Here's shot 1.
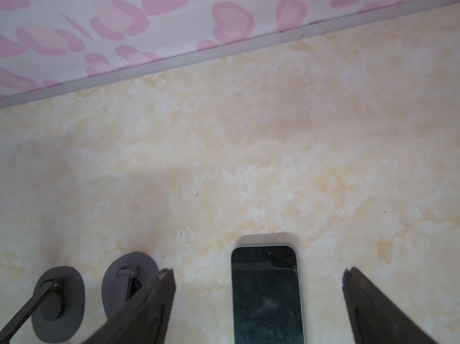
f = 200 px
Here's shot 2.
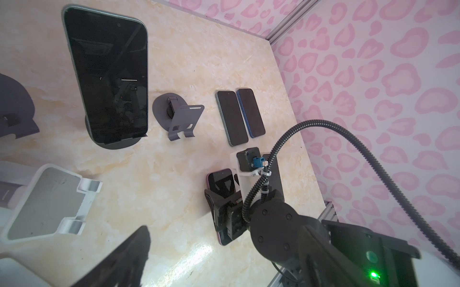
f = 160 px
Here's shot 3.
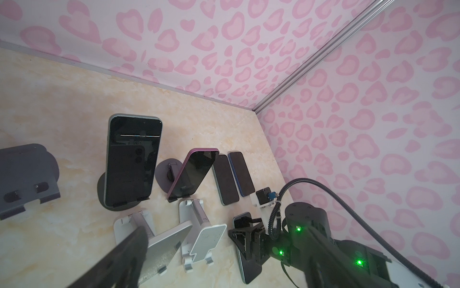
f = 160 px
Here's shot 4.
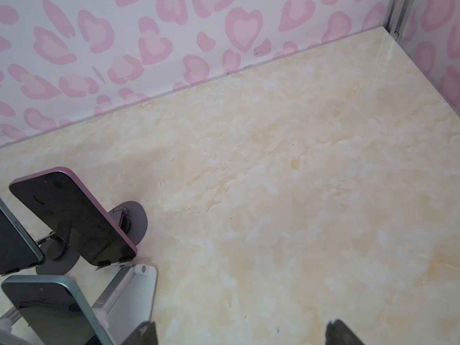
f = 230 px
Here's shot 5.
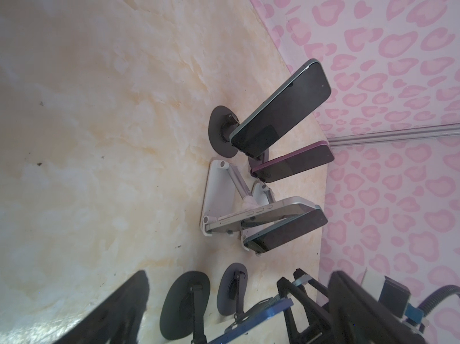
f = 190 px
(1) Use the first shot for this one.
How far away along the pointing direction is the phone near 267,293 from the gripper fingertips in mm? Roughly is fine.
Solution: 67
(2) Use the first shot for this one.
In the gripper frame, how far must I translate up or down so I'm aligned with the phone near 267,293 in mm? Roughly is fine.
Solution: down 114
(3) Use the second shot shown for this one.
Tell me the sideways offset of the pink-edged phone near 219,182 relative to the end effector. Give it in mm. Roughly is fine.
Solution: left 6
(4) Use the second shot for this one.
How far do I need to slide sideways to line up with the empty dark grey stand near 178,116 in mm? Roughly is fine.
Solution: left 79
